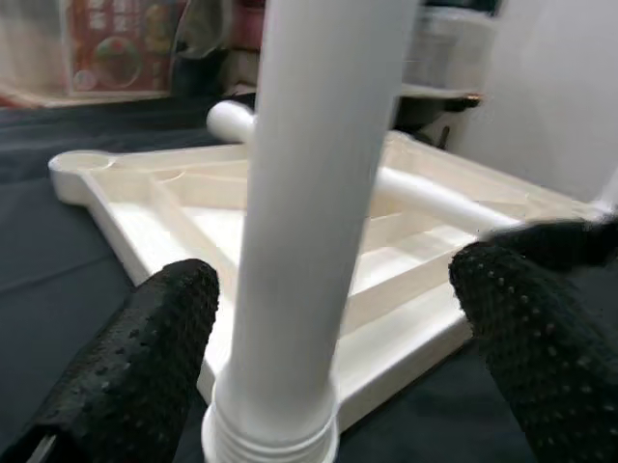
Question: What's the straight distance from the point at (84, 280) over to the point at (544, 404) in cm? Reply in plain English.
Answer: The distance of the point at (84, 280) from the point at (544, 404) is about 28.5 cm.

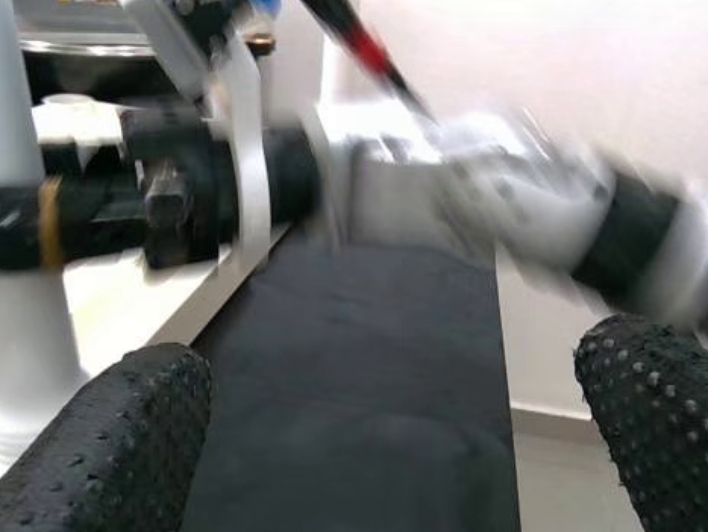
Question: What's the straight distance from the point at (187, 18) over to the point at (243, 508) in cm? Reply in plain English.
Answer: The distance of the point at (187, 18) from the point at (243, 508) is about 20.0 cm.

